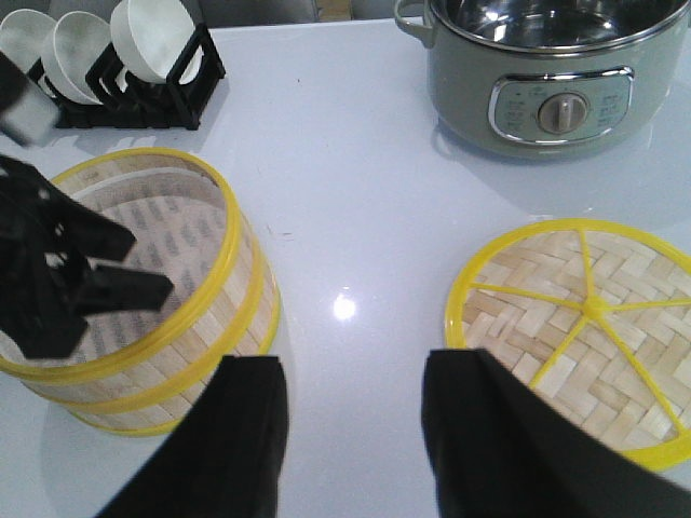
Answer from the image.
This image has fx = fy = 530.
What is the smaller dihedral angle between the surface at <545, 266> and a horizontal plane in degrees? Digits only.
14
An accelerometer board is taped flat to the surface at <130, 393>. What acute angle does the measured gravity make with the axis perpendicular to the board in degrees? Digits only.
89
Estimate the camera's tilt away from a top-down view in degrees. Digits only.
36
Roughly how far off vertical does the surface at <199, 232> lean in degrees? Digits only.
80
